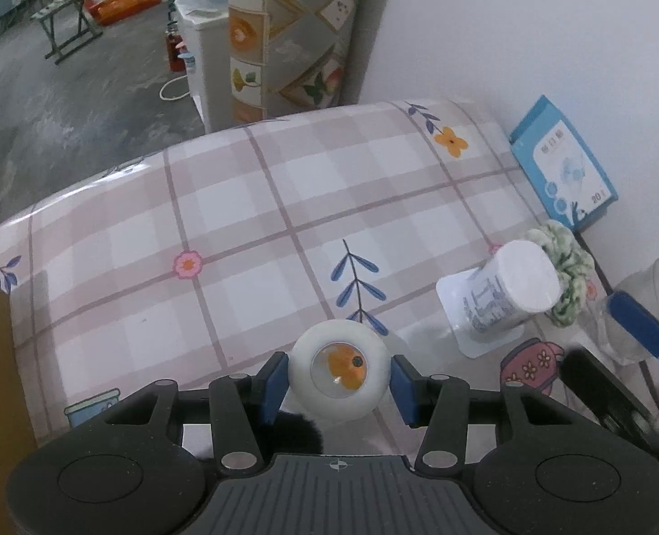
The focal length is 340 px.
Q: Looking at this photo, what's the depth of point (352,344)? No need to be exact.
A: It's roughly 13 cm from the lens.
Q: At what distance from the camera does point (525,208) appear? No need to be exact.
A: Around 27 cm.
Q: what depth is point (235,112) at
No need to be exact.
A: That's 60 cm.
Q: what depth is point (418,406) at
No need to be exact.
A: Approximately 10 cm.
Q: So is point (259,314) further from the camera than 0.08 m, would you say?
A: yes
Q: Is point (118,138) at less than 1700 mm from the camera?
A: yes
